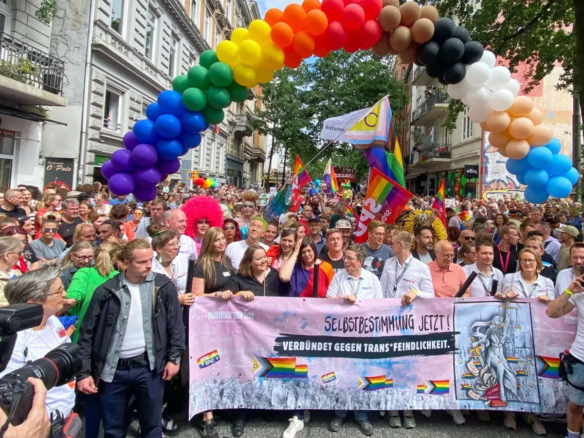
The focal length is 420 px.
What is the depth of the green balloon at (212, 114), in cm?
588.3
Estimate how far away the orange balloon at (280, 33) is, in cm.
547.3
